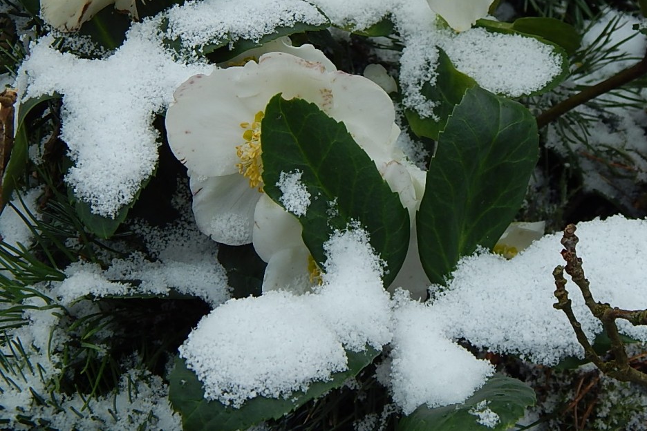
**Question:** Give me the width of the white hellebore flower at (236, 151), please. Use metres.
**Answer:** 0.070 m

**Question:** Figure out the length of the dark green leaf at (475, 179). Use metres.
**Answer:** 0.059 m

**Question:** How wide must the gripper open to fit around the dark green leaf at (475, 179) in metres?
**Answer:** 0.030 m

